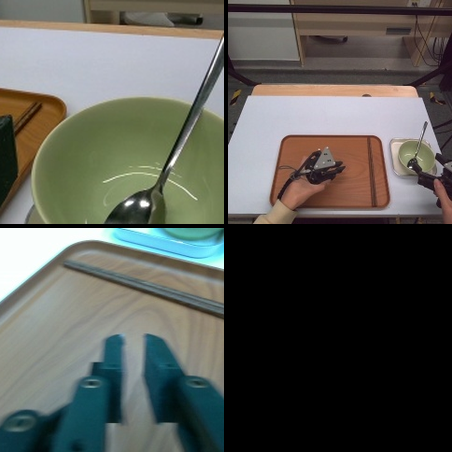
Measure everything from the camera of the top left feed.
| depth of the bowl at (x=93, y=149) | 19 cm. |
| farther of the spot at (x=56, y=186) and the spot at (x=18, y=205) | The spot at (x=18, y=205). |
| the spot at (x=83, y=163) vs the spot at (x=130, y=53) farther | The spot at (x=130, y=53). |
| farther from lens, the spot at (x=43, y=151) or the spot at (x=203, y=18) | The spot at (x=203, y=18). |
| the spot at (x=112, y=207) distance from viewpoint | 19 cm. |
